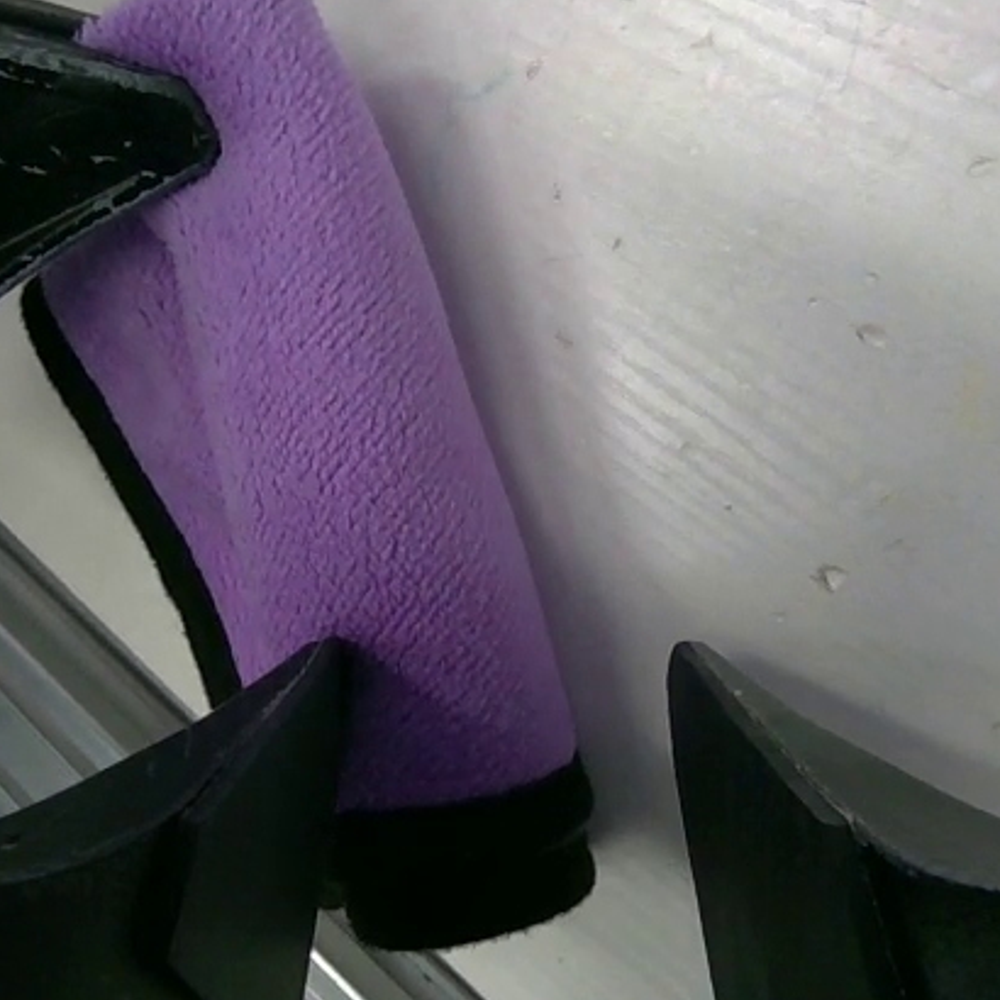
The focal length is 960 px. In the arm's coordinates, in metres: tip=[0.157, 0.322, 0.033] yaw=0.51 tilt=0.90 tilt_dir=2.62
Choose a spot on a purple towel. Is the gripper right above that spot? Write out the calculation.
Purple towel: pixel (242, 340)
Spot straight below the gripper: (512, 662)
Error right in the image ≈ -0.038 m
Error up in the image ≈ 0.050 m
Image right, in the arm's axes = (cos(yaw), sin(yaw)) = (cos(0.51), sin(0.51)) = (0.873, 0.488)
Image up, in the arm's axes = (-sin(yaw), cos(yaw)) = (-0.488, 0.873)
Move = error right · image right + error up · image up = -0.038 · (0.873, 0.488) + 0.050 · (-0.488, 0.873) = (-0.058, 0.025) m
Target = tip + move = (0.157, 0.322) + (-0.058, 0.025) = (0.099, 0.347) m
Length of the move = √((-0.058)² + 0.025²) = 0.063 m
Lined up (within 0.02 m)? 0.063 ≥ 0.02, so no
